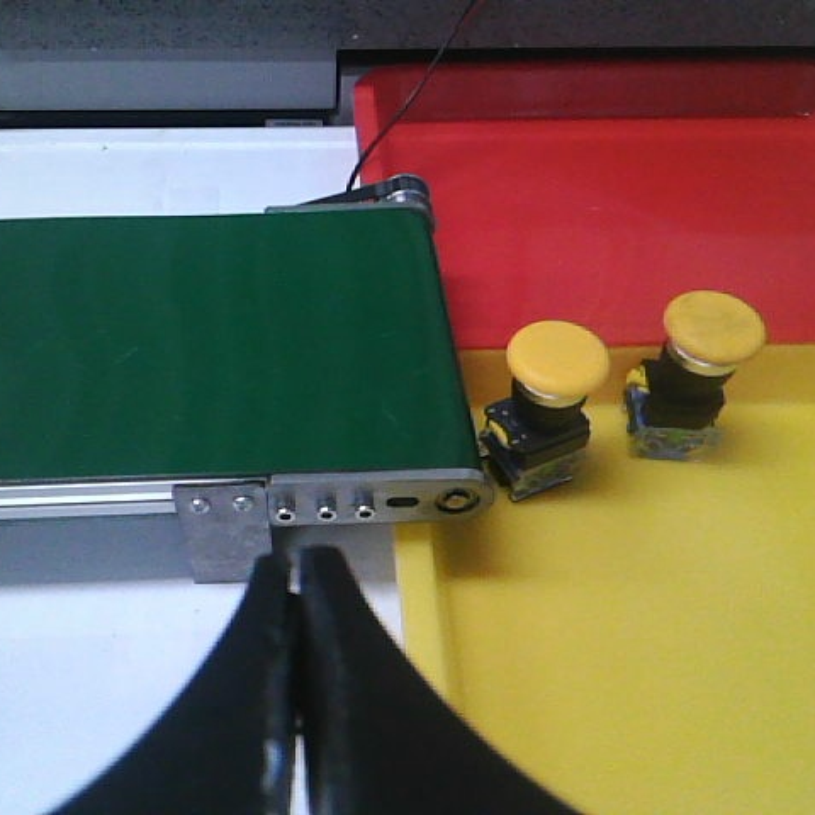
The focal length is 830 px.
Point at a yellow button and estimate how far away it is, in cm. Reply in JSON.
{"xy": [556, 355], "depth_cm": 31.8}
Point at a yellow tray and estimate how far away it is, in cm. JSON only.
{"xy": [634, 623], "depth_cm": 32.7}
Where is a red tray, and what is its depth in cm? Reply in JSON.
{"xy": [603, 187], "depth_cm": 51.1}
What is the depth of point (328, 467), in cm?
29.5
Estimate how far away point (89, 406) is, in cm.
31.5
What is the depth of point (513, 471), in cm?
34.9
